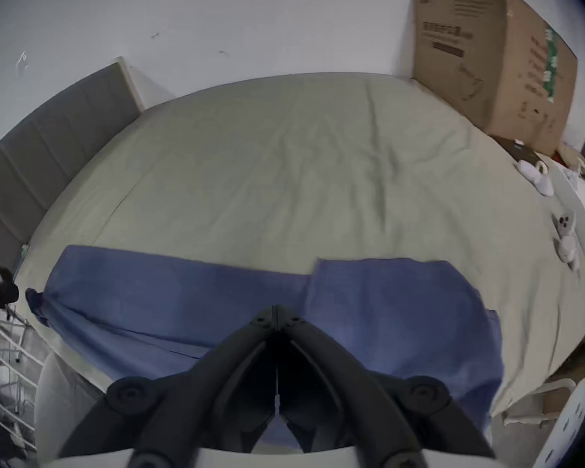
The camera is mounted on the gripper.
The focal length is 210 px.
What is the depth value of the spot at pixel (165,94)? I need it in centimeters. 85.0
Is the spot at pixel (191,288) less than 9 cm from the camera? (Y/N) N
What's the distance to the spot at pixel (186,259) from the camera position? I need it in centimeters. 24.9
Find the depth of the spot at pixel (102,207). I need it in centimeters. 34.3
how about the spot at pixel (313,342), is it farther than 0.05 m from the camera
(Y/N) Y
